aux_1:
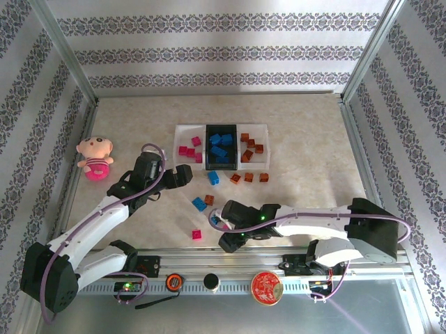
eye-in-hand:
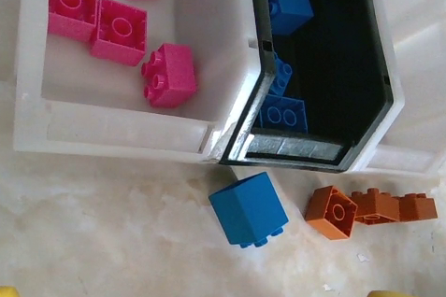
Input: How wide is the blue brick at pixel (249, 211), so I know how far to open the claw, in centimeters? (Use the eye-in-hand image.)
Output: 4.3 cm
